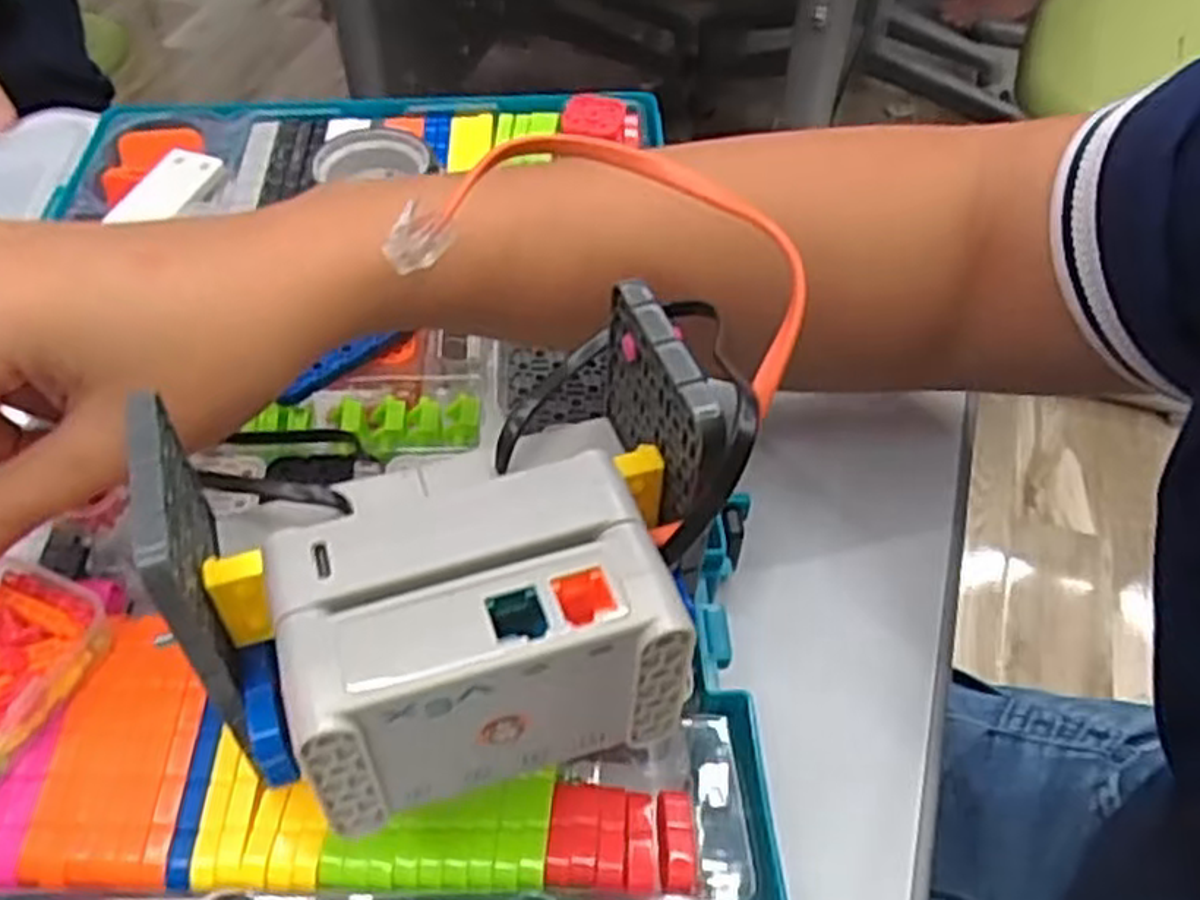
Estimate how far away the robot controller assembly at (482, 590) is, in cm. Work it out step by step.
Edge pixels: (135, 571), (758, 421)
Actual size: about 13.3 cm
Size in the image = sqrt((758 - 135)^2 + (571 - 421)^2) = 641 px
Focal length: about 980 px
Distance = focal length * actual size / size in the image = 980 * 13.3 / 641 = 20.3 cm
